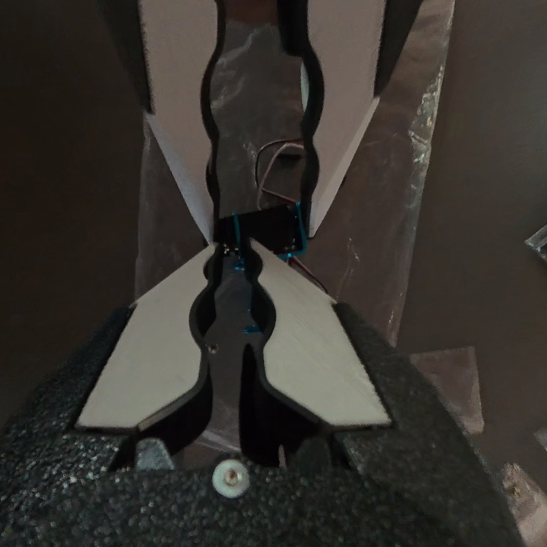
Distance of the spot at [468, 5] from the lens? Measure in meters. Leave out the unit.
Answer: 0.196
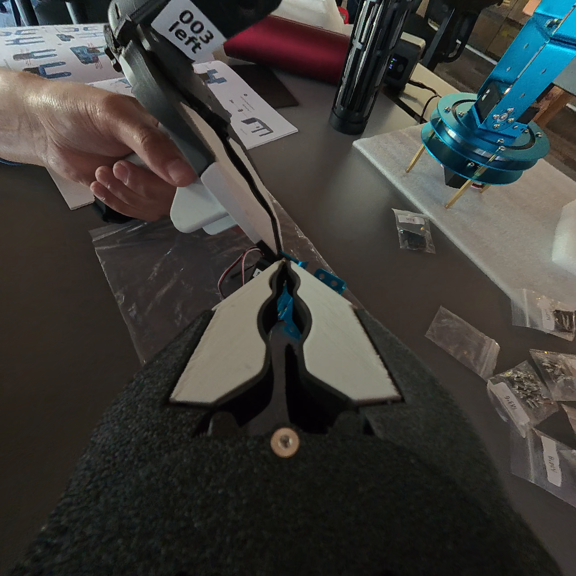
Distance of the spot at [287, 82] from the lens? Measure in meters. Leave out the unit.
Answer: 0.401
